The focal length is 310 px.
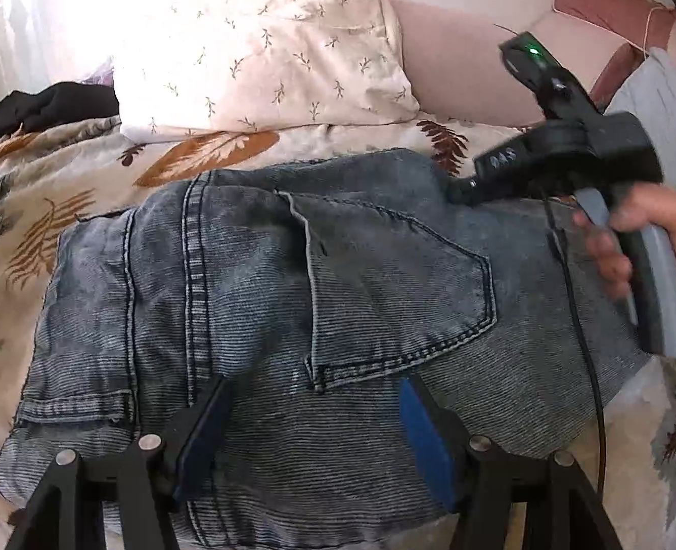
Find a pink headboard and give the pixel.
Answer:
(460, 62)

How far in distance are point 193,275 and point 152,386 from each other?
0.050 m

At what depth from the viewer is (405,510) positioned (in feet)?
0.286

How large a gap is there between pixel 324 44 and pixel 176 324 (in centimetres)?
33.9

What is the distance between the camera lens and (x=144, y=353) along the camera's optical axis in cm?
10.3

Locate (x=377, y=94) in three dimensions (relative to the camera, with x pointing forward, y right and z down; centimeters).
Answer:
(32.3, 5.0, -21.5)

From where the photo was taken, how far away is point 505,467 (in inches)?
2.34

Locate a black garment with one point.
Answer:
(45, 108)

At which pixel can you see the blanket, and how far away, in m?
[217, 154], 0.292 m

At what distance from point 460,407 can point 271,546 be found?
94mm

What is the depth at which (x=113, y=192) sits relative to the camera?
0.237 metres

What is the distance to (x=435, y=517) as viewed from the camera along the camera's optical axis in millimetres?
89

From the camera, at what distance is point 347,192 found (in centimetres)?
19.8

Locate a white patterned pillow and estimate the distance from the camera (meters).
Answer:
(268, 52), 0.275 meters

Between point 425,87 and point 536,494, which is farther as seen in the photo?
point 425,87

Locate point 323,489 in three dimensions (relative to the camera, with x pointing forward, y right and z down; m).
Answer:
(0.090, -0.004, 0.075)

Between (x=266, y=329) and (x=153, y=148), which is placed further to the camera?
(x=153, y=148)

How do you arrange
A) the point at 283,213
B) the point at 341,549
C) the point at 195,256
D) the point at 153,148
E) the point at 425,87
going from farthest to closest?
the point at 425,87 → the point at 153,148 → the point at 283,213 → the point at 195,256 → the point at 341,549

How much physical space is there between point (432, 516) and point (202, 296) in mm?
129

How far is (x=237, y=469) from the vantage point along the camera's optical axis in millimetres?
89

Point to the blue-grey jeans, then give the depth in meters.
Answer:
[268,305], 0.121 meters

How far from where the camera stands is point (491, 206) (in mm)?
227
